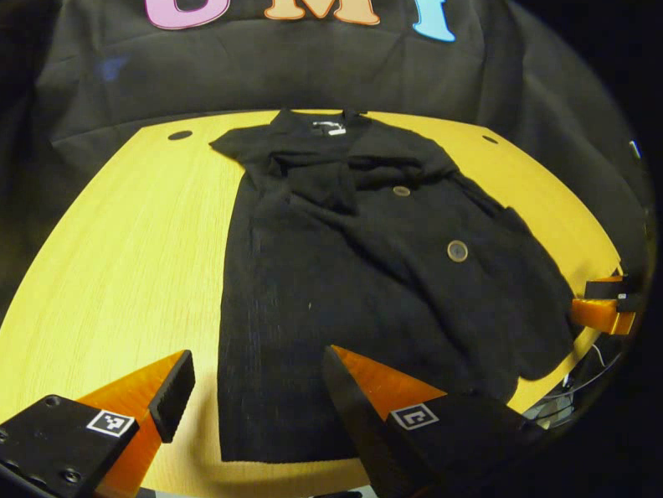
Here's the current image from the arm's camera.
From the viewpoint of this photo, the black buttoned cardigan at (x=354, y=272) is 21.1 cm away.
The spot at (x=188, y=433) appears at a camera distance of 10.4 cm.
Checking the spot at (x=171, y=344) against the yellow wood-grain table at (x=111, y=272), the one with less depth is the spot at (x=171, y=344).
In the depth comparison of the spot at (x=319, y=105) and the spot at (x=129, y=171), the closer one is the spot at (x=129, y=171).
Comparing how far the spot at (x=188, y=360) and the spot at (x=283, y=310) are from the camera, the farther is the spot at (x=283, y=310).
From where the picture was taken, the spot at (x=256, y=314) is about 17.1 cm away.
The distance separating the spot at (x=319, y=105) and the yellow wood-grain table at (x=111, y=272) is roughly 73.3 cm.
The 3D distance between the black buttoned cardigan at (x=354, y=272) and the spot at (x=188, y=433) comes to 17.6 cm.
